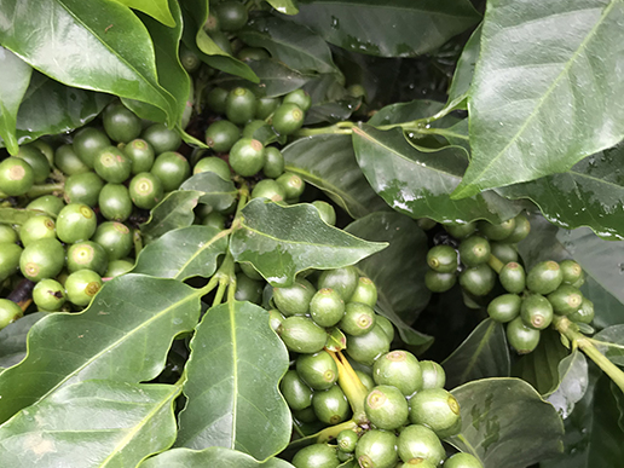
Between the spot at <119, 397> and the cluster of coffee cherries at pixel <508, 279>, how far is it?
6.0 inches
I'd like the distance from the camera to the spot at <502, 270>.
11.9 inches
the depth at the cluster of coffee cherries at pixel <508, 279>?
11.7 inches
For this image, is the spot at <269, 435> less than 6.3 inches away from the camera? True or false?
false
Length of the straight line joining the spot at <35, 16> and the spot at <269, 435>?
5.7 inches
What's the distance to the spot at <119, 397> from the camera position?
8.9 inches
